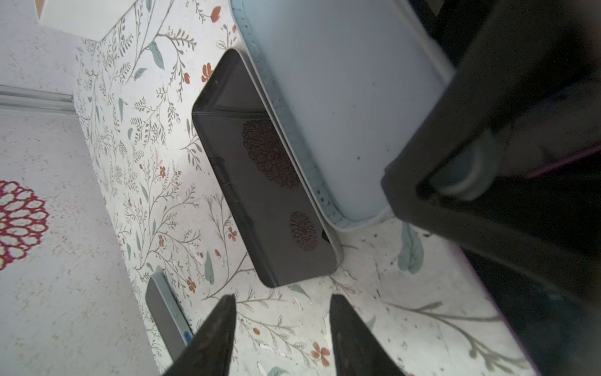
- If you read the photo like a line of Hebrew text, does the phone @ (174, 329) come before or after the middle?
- After
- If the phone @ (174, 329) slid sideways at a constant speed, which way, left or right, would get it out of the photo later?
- Right
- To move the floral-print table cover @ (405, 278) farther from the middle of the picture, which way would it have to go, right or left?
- Right
